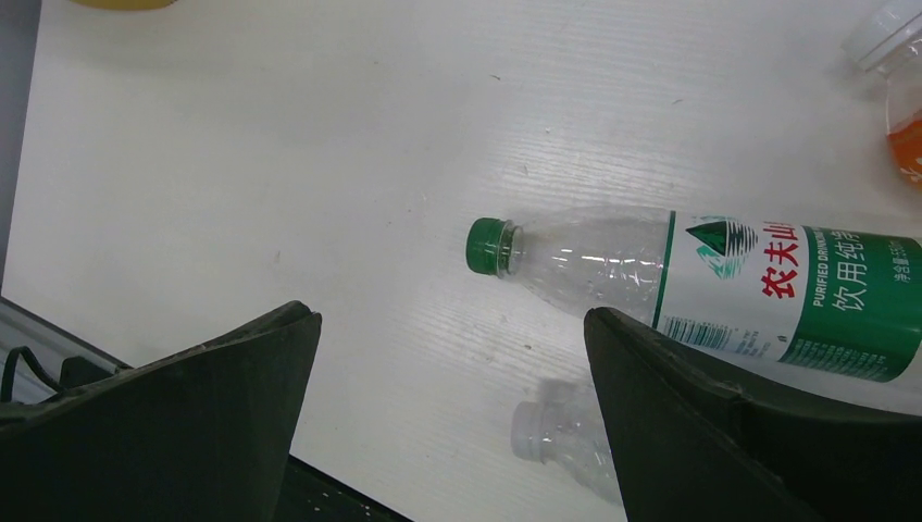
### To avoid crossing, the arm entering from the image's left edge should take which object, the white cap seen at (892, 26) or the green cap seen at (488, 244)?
the green cap

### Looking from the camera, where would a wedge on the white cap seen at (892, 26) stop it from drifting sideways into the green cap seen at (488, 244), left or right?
left

